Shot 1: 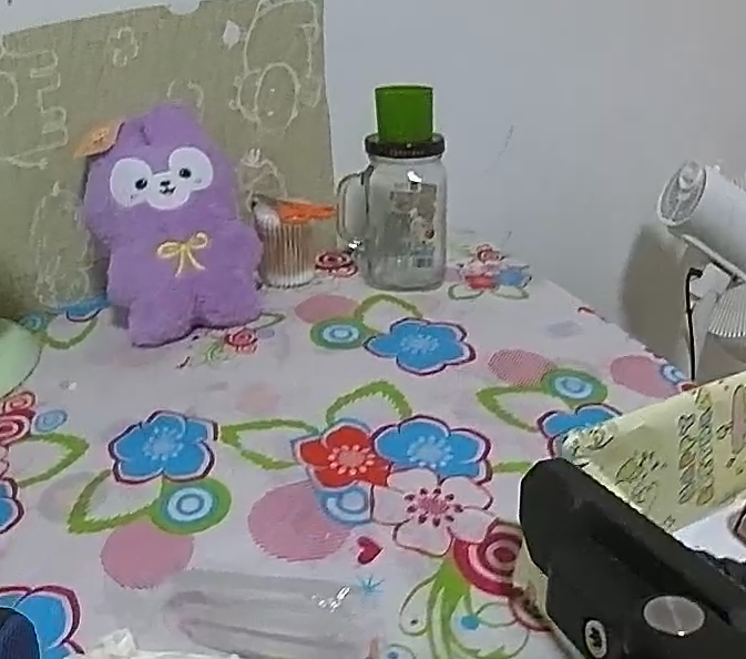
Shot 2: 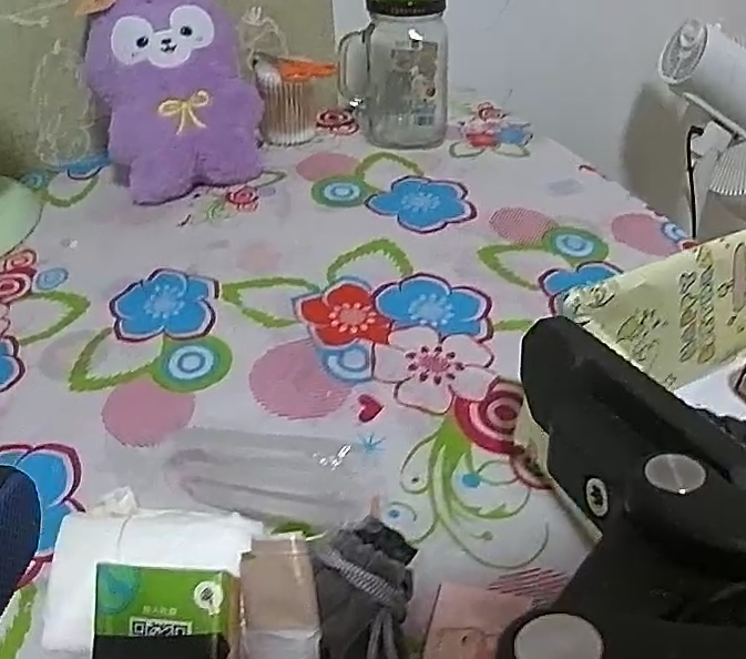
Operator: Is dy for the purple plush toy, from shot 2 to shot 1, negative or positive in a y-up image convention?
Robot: negative
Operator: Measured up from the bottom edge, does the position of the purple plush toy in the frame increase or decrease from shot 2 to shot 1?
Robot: decrease
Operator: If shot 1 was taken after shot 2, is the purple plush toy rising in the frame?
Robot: no
